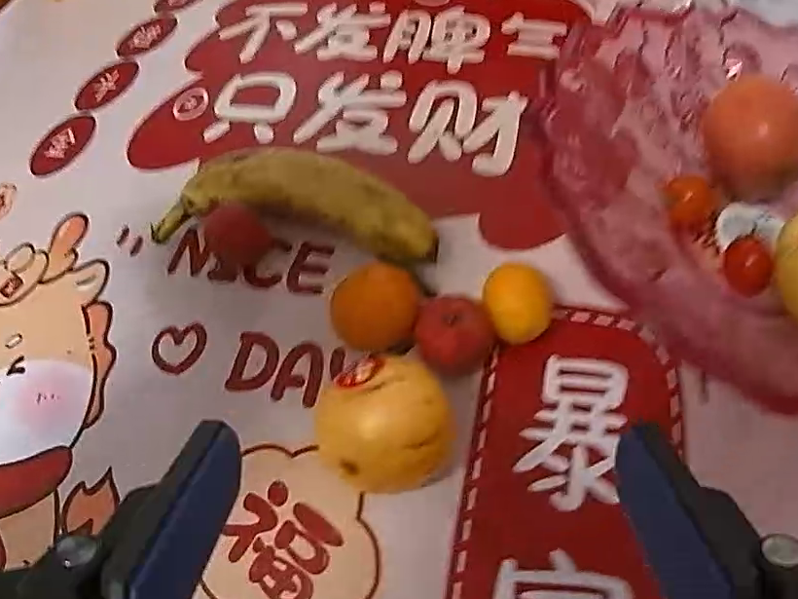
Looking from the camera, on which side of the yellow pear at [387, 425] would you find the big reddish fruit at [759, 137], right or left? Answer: right
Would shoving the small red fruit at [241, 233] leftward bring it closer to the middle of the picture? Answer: no
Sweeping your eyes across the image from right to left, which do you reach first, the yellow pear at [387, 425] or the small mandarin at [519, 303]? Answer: the small mandarin
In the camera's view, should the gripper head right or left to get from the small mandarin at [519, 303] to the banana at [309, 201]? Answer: left
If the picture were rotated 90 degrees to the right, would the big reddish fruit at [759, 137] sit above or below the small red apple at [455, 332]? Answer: below
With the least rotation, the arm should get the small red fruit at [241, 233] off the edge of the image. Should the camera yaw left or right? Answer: right
